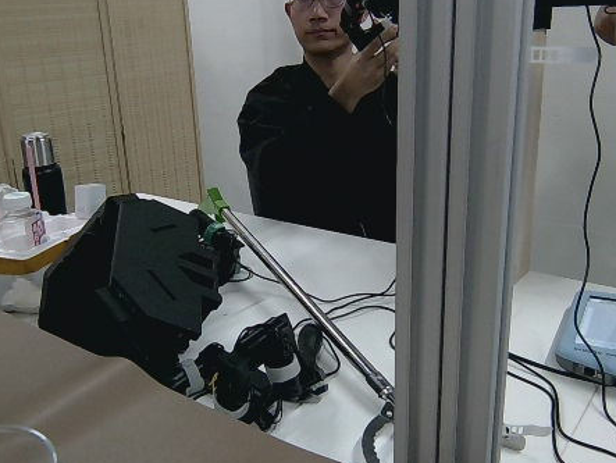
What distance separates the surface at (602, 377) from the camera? Estimated at 768 mm.
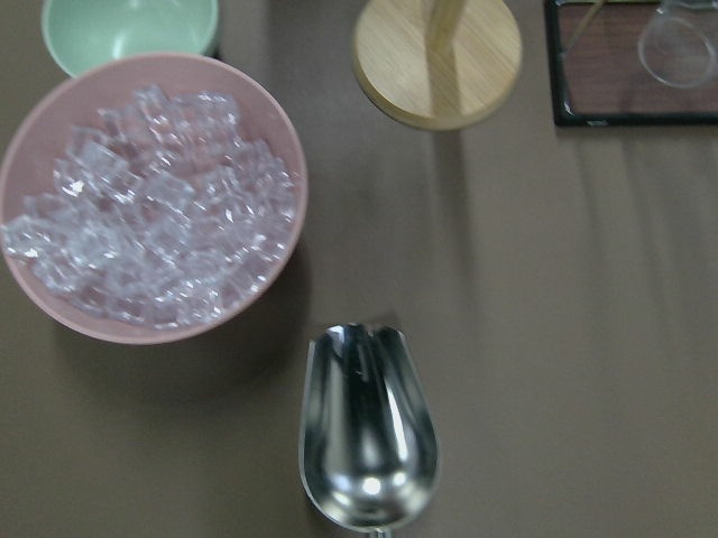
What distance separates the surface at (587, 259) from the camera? Estimated at 435 mm.
